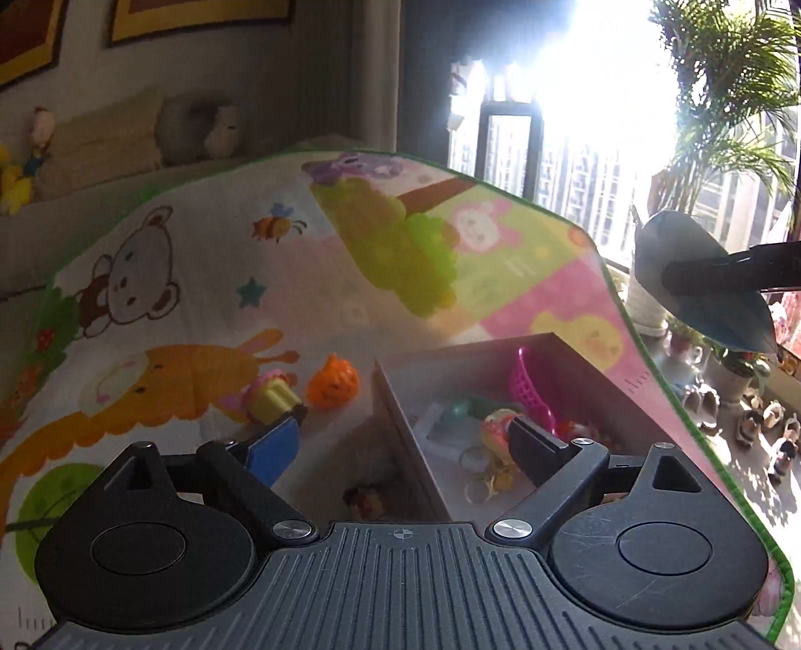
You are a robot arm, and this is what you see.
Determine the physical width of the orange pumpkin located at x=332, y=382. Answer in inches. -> Looks like 2.2 inches.
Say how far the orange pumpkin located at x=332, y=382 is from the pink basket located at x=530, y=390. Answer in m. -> 0.184 metres
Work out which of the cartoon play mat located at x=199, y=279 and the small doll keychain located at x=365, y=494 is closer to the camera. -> Should be the small doll keychain.
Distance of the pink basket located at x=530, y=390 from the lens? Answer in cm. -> It's about 32.6 centimetres away.
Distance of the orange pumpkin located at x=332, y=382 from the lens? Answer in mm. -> Roughly 348 millimetres from the viewpoint.
